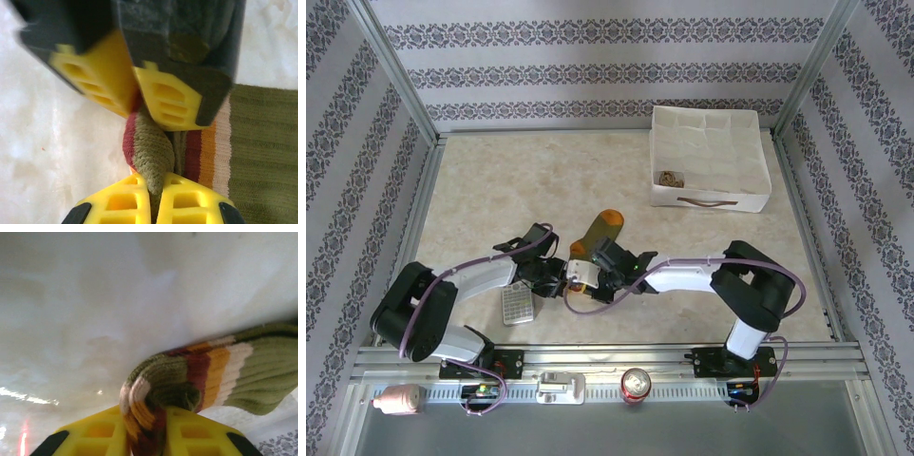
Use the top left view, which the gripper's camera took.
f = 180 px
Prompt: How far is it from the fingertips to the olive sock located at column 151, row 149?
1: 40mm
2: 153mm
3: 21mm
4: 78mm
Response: 3

